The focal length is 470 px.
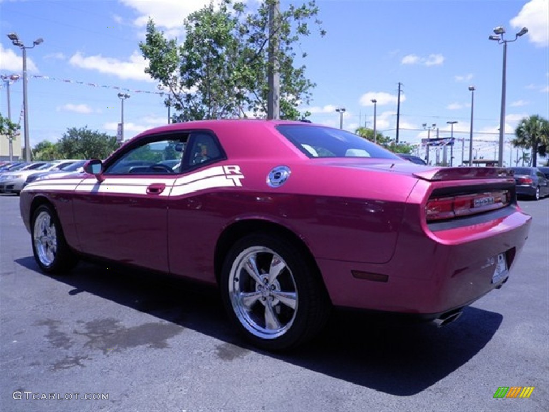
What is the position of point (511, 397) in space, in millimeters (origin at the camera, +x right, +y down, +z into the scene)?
(1310, 1059, 2619)

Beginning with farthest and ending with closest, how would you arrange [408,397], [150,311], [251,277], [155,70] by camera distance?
[155,70]
[150,311]
[251,277]
[408,397]

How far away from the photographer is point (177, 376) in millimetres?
2830

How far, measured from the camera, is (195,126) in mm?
3871

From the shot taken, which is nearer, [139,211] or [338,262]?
[338,262]

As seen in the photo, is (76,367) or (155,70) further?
(155,70)

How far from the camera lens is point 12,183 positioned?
18.8m

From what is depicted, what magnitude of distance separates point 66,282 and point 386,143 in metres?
60.2

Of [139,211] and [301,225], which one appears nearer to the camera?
[301,225]

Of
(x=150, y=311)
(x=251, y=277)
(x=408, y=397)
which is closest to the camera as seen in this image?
(x=408, y=397)

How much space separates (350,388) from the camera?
8.84ft

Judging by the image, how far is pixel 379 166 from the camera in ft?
9.80

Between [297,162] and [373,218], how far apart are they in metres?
0.73

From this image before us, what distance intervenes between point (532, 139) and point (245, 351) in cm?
4453

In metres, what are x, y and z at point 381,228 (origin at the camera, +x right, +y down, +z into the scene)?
(0.58, 0.12, 2.57)

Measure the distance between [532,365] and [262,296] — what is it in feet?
5.89

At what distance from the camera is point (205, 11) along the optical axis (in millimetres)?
11414

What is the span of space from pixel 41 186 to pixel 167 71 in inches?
281

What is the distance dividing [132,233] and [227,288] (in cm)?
113

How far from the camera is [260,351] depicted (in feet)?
10.5

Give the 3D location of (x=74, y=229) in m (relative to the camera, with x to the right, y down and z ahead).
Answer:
(-1.98, 0.24, 4.71)

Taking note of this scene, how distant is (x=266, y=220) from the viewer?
3.04m

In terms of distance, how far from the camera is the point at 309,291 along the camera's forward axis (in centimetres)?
291
